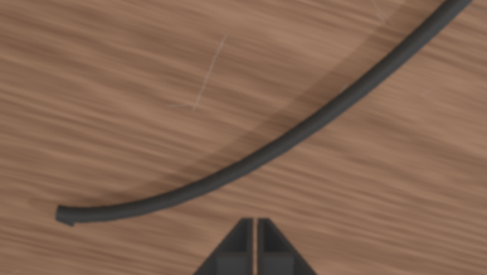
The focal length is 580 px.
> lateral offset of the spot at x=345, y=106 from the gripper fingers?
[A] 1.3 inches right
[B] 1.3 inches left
[A] 1.3 inches right
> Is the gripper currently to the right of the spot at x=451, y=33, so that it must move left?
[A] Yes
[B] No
[B] No
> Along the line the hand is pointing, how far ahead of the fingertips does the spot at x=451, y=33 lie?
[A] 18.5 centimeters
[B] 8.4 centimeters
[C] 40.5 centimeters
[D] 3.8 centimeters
[B] 8.4 centimeters
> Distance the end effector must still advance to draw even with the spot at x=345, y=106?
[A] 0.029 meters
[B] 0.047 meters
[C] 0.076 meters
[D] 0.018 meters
[C] 0.076 meters
